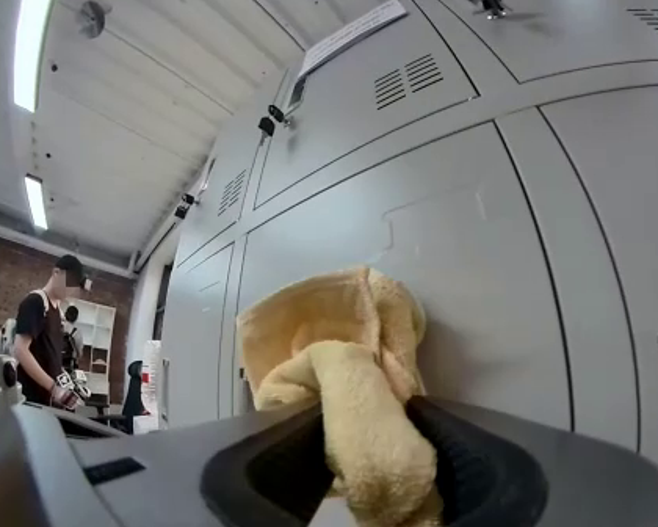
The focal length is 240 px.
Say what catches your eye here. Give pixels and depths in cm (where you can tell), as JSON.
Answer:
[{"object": "person", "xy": [44, 339]}, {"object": "cloth", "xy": [350, 416], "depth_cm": 7.4}]

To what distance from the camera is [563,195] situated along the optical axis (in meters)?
0.08

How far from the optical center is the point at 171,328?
0.39m

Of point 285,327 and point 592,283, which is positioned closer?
point 592,283

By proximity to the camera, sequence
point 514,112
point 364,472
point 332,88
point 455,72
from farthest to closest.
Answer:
point 332,88
point 455,72
point 514,112
point 364,472

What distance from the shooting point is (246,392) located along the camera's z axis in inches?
7.70

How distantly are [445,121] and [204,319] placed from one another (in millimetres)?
333

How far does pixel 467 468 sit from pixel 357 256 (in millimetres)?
129

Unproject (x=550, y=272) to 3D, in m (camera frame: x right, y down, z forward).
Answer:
(0.099, 0.003, 0.078)

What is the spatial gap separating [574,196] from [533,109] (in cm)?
7.1

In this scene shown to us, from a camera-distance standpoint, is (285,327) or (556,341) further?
(285,327)

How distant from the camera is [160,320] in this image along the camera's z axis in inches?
119.17

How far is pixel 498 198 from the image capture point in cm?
10.5

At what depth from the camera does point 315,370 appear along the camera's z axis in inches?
3.87

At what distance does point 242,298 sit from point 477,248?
8.58 inches

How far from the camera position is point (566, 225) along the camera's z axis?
0.254 feet

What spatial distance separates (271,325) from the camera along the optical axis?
0.13 metres

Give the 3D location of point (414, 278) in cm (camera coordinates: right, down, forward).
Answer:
(4.7, 0.8, 12.5)
